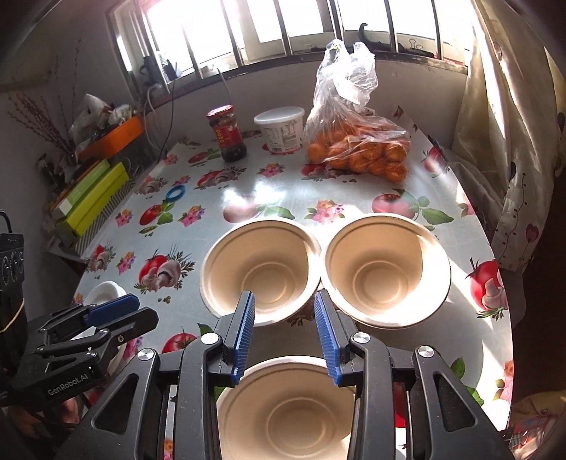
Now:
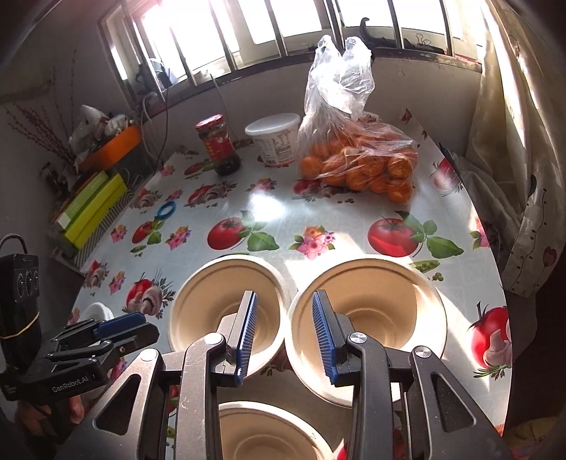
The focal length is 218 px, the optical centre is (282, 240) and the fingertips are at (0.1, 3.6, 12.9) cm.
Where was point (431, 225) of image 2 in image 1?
[424, 199]
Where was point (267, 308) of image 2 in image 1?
[293, 265]
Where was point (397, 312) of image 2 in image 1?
[405, 262]
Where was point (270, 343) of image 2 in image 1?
[299, 294]
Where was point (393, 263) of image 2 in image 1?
[399, 219]
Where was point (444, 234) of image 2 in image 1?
[436, 206]
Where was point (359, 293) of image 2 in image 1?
[372, 248]
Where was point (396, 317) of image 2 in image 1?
[405, 266]
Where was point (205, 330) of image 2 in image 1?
[233, 291]
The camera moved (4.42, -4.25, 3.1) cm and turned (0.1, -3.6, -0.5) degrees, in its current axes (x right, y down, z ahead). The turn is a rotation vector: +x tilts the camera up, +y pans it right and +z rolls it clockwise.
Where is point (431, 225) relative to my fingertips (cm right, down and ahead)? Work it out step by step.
Match in image 1: (424, 199)
Lens distortion: too large to triangulate
Estimated depth ≈ 24.8 cm
Right of the camera ≈ 20.3 cm
Down from the camera ≈ -2.0 cm
From the fingertips = (right, down, depth) − fingertips = (20.3, -2.0, 24.8) − (0.1, 3.6, 12.9) = (20.2, -5.6, 11.9) cm
Would the fingertips close on that exact spot? no
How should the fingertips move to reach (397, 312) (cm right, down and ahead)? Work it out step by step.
Match in image 1: (405, 262)
Lens distortion: too large to triangulate
Estimated depth ≈ 17.9 cm
Right of the camera ≈ 10.9 cm
Down from the camera ≈ 6.8 cm
From the fingertips = (right, down, depth) − fingertips = (10.9, 6.8, 17.9) − (0.1, 3.6, 12.9) = (10.8, 3.2, 5.0) cm
Would the fingertips close on that exact spot? no
